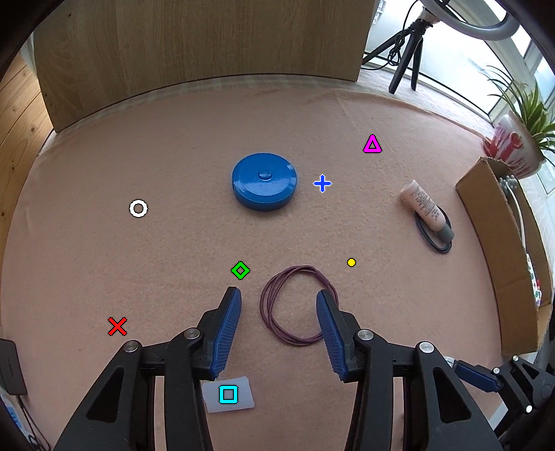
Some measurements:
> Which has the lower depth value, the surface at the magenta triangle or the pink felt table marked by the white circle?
pink felt table marked by the white circle
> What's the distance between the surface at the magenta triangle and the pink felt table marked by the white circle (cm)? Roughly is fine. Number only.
24
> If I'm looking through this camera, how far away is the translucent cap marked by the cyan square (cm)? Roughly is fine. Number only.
10
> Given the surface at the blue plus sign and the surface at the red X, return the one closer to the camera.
surface at the red X
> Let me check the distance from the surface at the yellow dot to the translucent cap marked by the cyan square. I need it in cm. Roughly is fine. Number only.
12
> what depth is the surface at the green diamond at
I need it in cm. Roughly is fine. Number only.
14
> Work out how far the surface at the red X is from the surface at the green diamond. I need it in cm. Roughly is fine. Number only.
10
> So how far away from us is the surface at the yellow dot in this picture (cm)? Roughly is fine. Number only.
15
